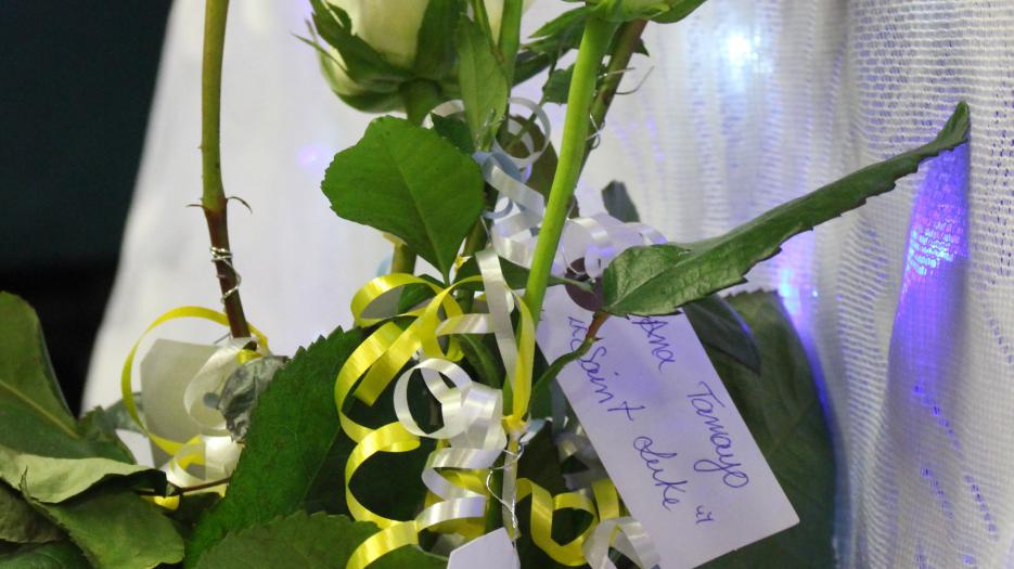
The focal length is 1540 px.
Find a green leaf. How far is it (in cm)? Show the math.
Pixel: (756, 236)
Edge pixels: (606, 308), (967, 132)
Apparent span = √((967 - 606)² + (308 - 132)²) = 402 px
Actual span ≈ 8.8 cm
Distance from the camera = focal length · actual span / apparent span = 1540 · 8.8 / 402 = 33.7 cm
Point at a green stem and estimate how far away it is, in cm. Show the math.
Pixel: (568, 156)
Edge pixels: (531, 317), (601, 20)
Apparent span = √((601 - 531)² + (317 - 20)²) = 305 px
Actual span ≈ 6.6 cm
Distance from the camera = focal length · actual span / apparent span = 1540 · 6.6 / 305 = 33.3 cm
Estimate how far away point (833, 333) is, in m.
0.449
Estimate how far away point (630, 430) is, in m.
0.382
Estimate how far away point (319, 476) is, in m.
0.382
